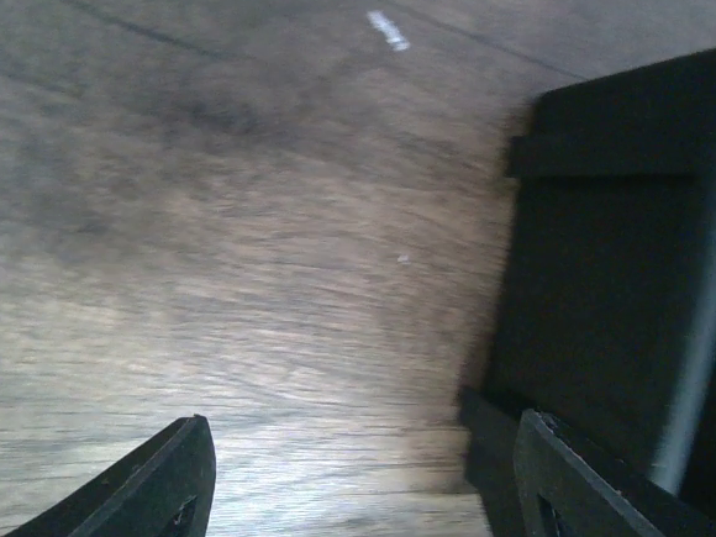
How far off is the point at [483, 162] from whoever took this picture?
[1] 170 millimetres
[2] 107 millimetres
1
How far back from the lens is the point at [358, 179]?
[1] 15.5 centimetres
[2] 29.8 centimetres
1
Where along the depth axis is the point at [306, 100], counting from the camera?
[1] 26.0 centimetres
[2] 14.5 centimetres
2
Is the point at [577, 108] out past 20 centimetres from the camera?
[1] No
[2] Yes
1
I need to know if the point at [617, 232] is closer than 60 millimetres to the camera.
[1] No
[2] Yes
1
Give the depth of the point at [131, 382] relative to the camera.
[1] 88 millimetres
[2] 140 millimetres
2
